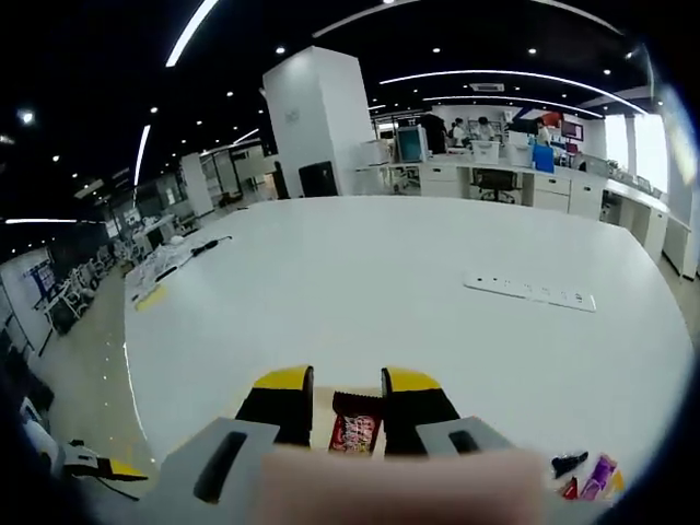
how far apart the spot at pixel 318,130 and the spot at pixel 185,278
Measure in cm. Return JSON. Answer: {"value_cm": 253.2}
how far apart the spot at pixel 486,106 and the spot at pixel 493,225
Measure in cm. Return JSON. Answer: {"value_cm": 806.2}
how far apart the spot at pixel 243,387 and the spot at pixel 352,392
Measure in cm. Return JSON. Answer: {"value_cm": 17.5}
